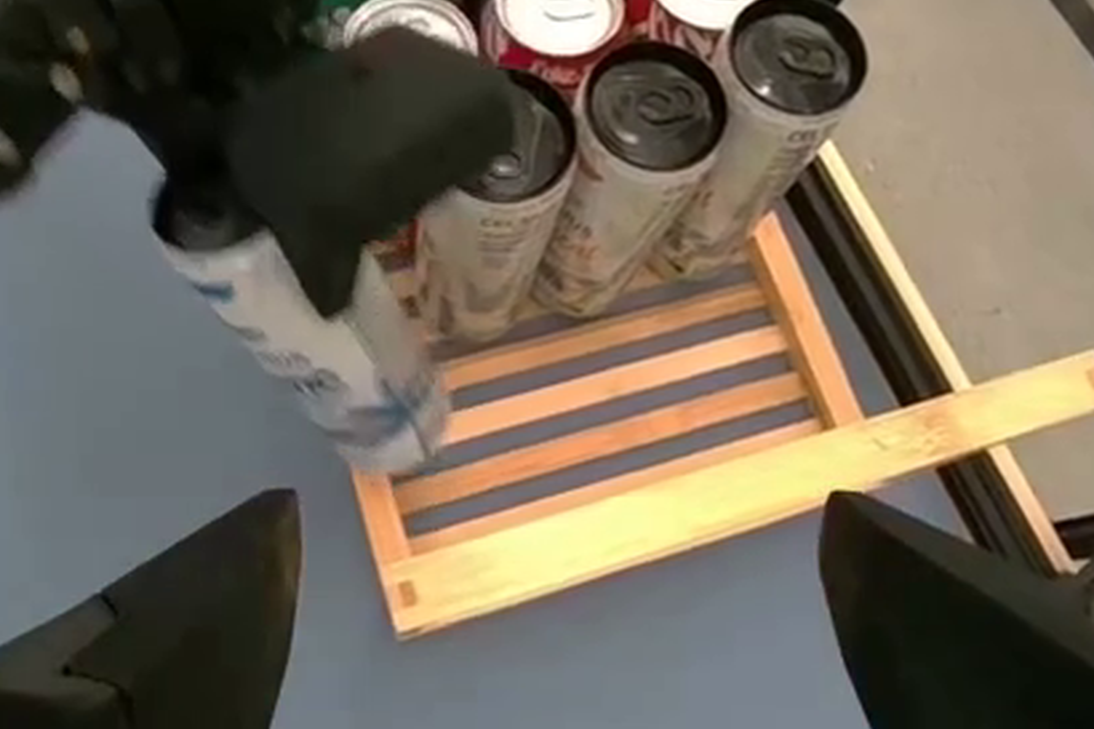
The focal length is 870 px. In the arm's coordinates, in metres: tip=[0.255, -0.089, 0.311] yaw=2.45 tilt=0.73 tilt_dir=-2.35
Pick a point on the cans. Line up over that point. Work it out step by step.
Cans: at (652, 126)
Spot straight below the gripper: (457, 664)
Gap right in the picture ≈ 0.062 m
Gap up in the picture ≈ 0.177 m
Picture right, in the arm's axes = (cos(yaw), sin(yaw)) = (cos(2.45), sin(2.45)) = (-0.770, 0.638)
Picture up, in the arm's axes = (-sin(yaw), cos(yaw)) = (-0.638, -0.770)
Move = gap right × picture right + gap up × picture up = 0.062 × (-0.770, 0.638) + 0.177 × (-0.638, -0.770) = (-0.161, -0.097) m
Goal = tip + move = (0.255, -0.089) + (-0.161, -0.097) = (0.094, -0.186) m
Length of the move = √((-0.161)² + (-0.097)²) = 0.188 m
Lined up to begin with (within 0.02 m)? 0.188 ≥ 0.02, so no
